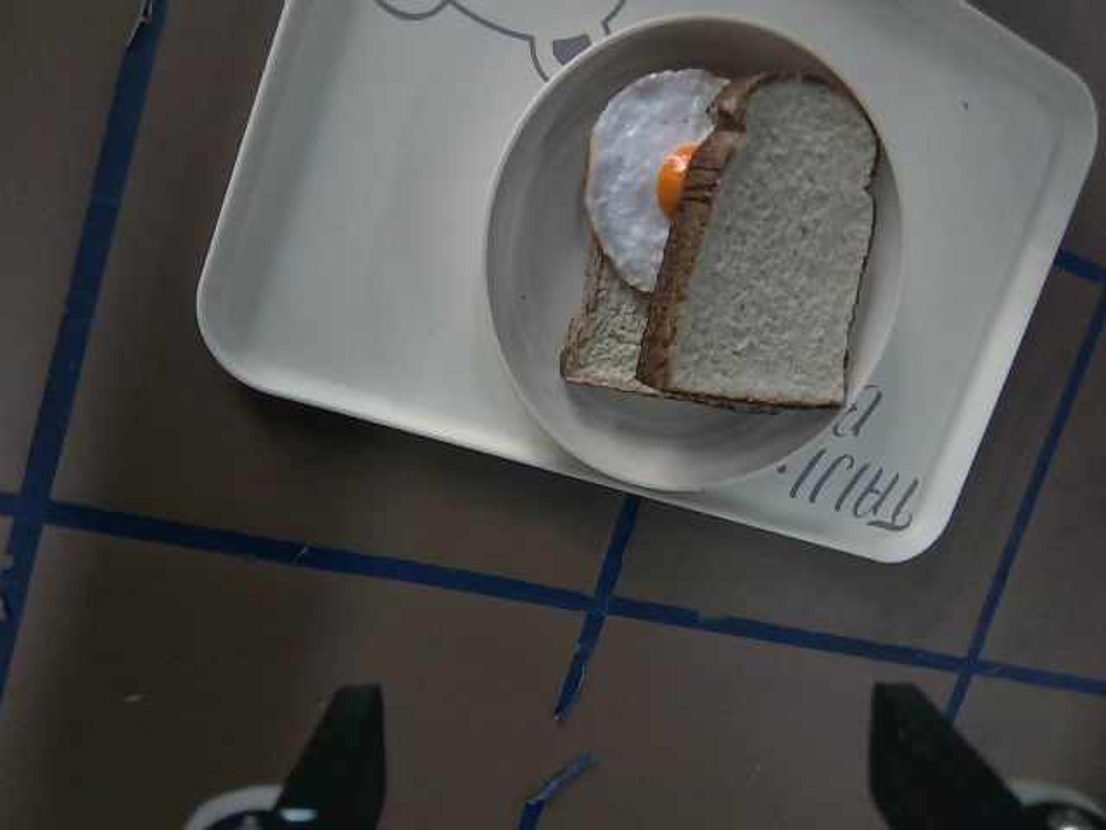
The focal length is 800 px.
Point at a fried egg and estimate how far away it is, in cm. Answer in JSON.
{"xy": [647, 134], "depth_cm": 31.8}
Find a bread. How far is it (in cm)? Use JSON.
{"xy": [766, 251], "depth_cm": 30.7}
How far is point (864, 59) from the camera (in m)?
0.37
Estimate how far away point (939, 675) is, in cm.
46.4
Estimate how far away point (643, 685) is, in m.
0.40
